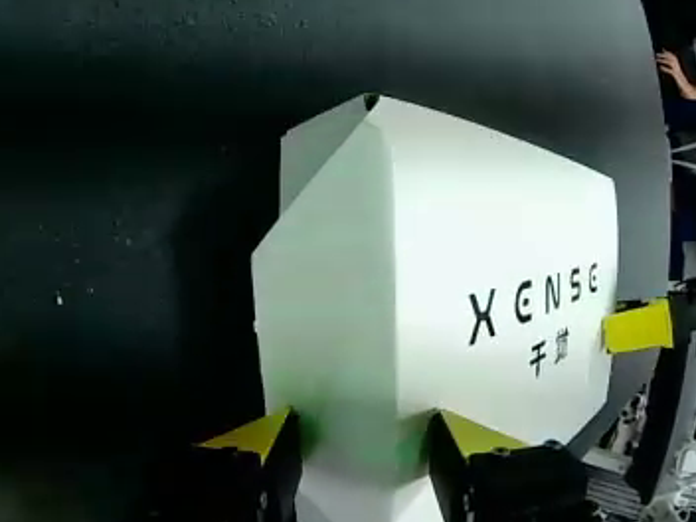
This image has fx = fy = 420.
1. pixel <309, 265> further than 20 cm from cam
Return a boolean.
false
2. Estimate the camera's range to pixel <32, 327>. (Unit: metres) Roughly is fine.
about 0.08 m
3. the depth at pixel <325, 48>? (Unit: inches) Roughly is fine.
about 5 in
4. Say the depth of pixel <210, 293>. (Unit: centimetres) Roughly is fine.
about 12 cm
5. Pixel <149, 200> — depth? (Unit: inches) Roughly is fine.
about 4 in
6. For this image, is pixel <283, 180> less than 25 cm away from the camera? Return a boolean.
true
